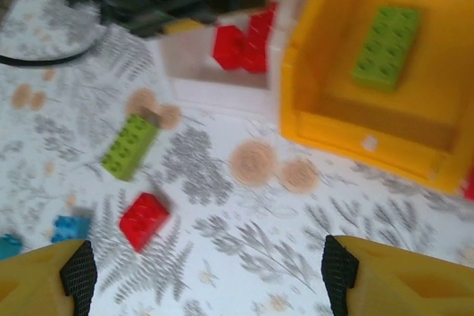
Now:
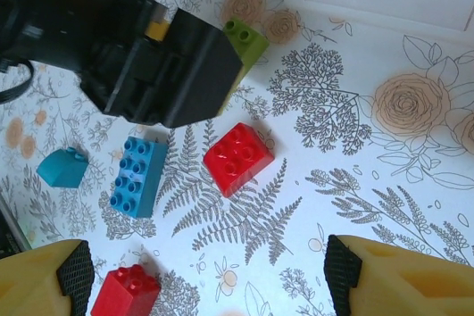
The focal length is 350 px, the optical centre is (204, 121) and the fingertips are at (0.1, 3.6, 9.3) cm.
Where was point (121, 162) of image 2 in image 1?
[52, 239]
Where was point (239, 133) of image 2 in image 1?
[144, 200]
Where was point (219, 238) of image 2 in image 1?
[136, 289]
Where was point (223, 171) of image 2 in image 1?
[134, 232]
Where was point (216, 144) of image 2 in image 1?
[128, 211]
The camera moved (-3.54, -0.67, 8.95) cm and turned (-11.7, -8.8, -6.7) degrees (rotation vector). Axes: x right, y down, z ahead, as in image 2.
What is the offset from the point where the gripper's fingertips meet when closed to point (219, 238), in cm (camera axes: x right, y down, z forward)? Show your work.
In image 1: (136, 289)
Lens distortion: small
Without the rotation = (136, 289) rotated by (11.7, 8.8, 6.7) degrees = (180, 200)
Shift in x = 180 - 219 = -39 px
Pixels from centre = 180 - 204 = -24 px
Depth = (focal length * move right - pixels from centre * move ahead) / shift = (350 * (-3.54) - (-24) * 8.95) / (-39) = (-1239 - (-214.8)) / (-39) = -1024.2 / (-39) = 26.3 cm
Right of the camera = (x - centre x) * depth / focal length = (219 - 204) * 26.3 / 350 = 1.1 cm
Down from the camera = (y - centre y) * depth / focal length = (238 - 121) * 26.3 / 350 = 8.8 cm
Offset = (right, down, depth) - fingertips = (1.1, 8.8, 26.3) - (0.1, 3.6, 9.3) = (1.0, 5.2, 17.0) cm
Would closing now pinch that exact spot? no
